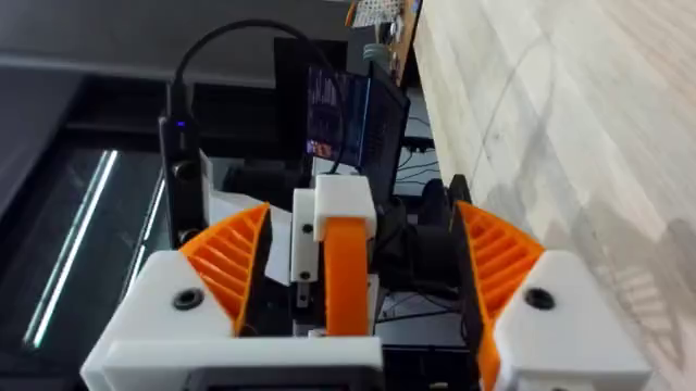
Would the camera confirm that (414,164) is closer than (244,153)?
Yes

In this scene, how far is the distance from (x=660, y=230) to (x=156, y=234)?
3033 mm

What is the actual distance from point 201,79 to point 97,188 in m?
1.214

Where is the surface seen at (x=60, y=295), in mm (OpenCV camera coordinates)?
(-1801, 659, 2447)

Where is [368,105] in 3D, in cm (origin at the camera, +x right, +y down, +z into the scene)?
(4.3, -23.7, 112.8)

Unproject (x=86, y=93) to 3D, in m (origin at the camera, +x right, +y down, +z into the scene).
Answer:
(-2.008, -0.720, 2.995)

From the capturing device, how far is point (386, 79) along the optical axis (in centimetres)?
102.2

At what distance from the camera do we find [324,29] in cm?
270.1

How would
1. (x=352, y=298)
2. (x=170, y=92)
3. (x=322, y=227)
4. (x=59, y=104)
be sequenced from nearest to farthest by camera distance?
(x=352, y=298)
(x=322, y=227)
(x=170, y=92)
(x=59, y=104)

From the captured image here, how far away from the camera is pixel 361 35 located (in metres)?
2.531

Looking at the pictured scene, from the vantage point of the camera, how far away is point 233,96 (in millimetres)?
3393

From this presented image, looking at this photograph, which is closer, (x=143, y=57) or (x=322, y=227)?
(x=322, y=227)

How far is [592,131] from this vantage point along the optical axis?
26.6 centimetres

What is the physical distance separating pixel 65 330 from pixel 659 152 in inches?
117.42

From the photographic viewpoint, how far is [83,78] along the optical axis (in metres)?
2.956

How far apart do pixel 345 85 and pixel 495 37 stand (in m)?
0.732

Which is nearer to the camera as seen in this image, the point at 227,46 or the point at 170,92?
the point at 170,92

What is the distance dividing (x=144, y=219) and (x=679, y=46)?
3.069 metres

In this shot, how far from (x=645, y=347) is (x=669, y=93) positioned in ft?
0.441

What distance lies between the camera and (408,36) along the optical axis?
4.149 feet

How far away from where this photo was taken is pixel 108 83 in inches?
119.32

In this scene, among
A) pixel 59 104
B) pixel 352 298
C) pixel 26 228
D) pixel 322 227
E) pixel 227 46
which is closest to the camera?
pixel 352 298

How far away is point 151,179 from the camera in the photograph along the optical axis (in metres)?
2.934
